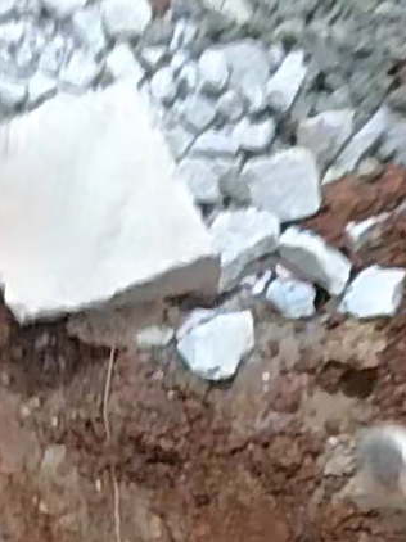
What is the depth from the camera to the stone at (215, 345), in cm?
88.7
